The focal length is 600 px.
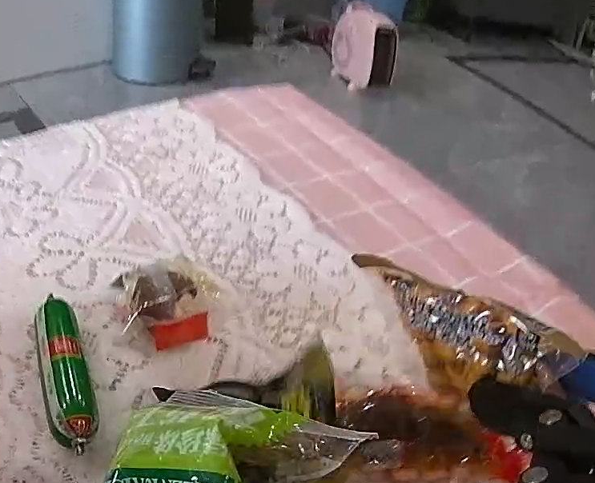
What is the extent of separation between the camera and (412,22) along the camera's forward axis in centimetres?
256.0

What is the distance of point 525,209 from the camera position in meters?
1.362

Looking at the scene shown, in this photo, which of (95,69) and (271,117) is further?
(95,69)

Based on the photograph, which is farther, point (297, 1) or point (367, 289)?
point (297, 1)

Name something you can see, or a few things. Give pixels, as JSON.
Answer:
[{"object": "nut bag", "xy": [465, 325]}]

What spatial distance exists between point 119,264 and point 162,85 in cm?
130.4

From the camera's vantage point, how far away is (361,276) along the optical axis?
36.4 cm

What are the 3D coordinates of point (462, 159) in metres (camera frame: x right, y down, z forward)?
(0.426, -0.220, 1.496)

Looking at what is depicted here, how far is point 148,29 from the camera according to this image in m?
1.458

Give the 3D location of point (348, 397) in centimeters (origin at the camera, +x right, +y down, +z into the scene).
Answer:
(2.5, 7.2, 27.5)

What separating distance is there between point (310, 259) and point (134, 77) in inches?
52.49

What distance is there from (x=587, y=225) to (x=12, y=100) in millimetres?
1470

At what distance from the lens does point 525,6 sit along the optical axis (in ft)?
8.717

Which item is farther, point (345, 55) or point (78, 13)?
point (345, 55)

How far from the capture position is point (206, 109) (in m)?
0.513

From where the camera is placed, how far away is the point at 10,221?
351 mm

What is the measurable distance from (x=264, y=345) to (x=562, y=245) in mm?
1163

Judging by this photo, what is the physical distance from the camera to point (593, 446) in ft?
0.407
